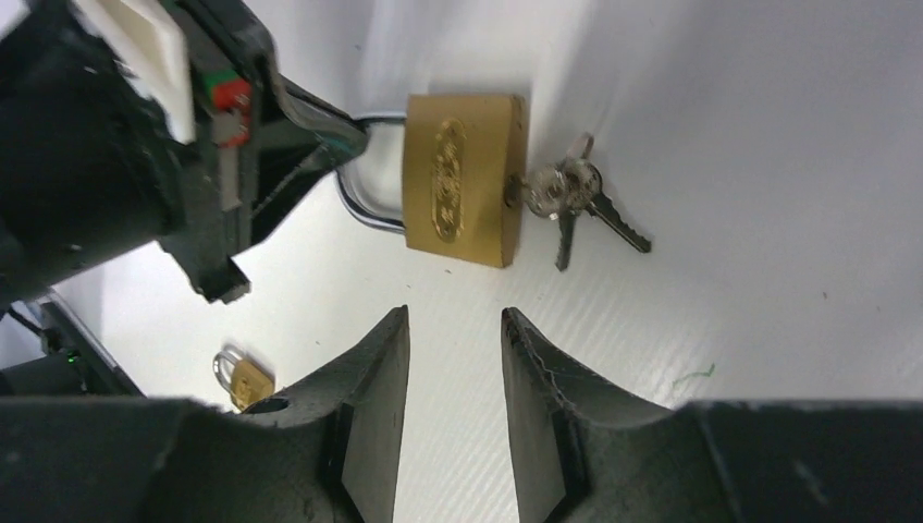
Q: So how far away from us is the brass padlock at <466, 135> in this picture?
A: Roughly 175 mm.
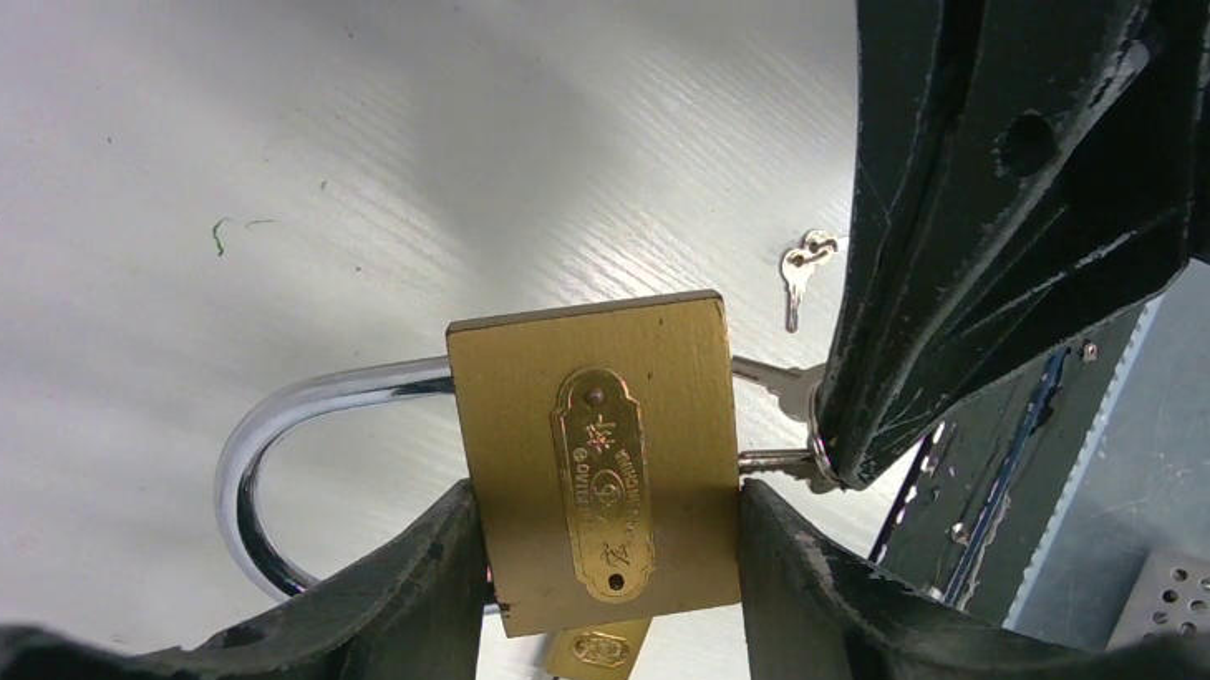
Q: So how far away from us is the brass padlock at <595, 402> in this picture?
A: Roughly 130 mm.
